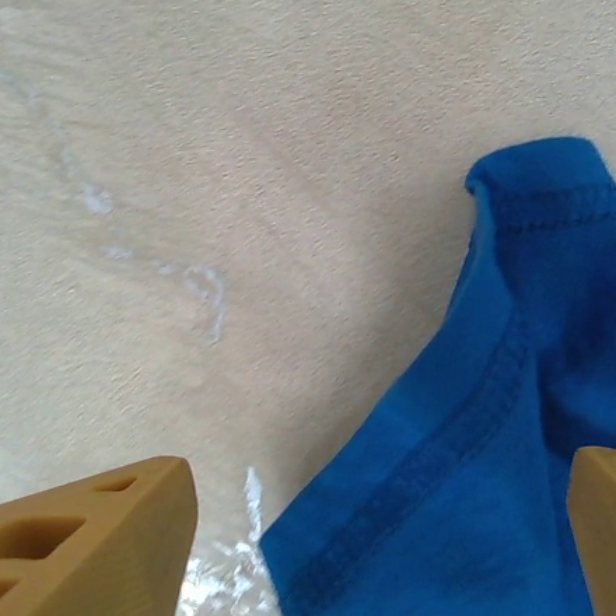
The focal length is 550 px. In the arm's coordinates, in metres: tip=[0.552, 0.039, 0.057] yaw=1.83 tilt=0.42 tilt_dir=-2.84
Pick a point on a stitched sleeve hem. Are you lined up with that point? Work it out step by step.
Stitched sleeve hem: at (545, 308)
Where the gripper would land: (378, 446)
Gap right in the image ≈ 0.035 m
Gap up in the image ≈ 0.027 m
Image right, in the arm's axes = (cos(yaw), sin(yaw)) = (cos(1.83), sin(1.83)) = (-0.256, 0.967)
Image up, in the arm's axes = (-sin(yaw), cos(yaw)) = (-0.967, -0.256)
Move = gap right · image right + gap up · image up = 0.035 · (-0.256, 0.967) + 0.027 · (-0.967, -0.256) = (-0.035, 0.027) m
Goal = tip + move = (0.552, 0.039) + (-0.035, 0.027) = (0.517, 0.066) m
Distance to move = √((-0.035)² + 0.027²) = 0.044 m
Lined up (within 0.02 m)? 0.044 ≥ 0.02, so no
